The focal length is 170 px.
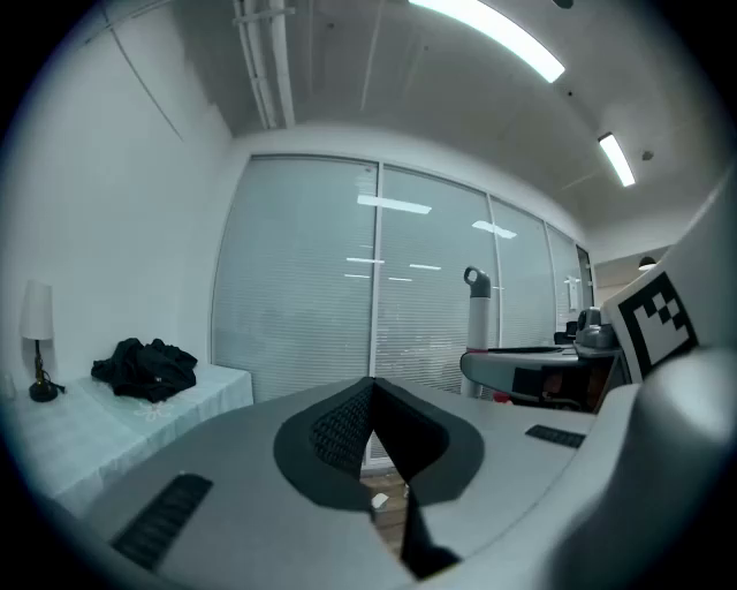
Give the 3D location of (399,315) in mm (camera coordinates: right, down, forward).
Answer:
(190, 152, 1145)

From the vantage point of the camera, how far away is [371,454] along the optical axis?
0.973m

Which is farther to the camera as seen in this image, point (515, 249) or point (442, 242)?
point (515, 249)

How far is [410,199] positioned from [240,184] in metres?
1.352

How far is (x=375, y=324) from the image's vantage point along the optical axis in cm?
110.5

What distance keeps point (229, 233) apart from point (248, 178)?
1.601 ft

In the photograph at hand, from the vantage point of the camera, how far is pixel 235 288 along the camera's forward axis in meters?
0.959

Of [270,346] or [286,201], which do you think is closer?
[270,346]

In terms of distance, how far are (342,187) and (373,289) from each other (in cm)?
80.8

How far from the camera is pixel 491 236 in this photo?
1.409 m

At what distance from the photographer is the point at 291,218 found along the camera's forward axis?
1.082m

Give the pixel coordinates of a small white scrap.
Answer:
(378, 500)

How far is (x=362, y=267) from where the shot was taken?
44.69 inches

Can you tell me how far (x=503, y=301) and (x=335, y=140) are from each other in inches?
81.48

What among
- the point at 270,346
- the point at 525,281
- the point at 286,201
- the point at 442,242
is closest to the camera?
the point at 270,346

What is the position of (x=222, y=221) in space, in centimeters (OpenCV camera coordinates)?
(-104.2, -49.9, 95.8)

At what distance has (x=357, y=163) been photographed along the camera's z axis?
1.231m

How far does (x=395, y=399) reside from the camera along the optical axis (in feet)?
0.256
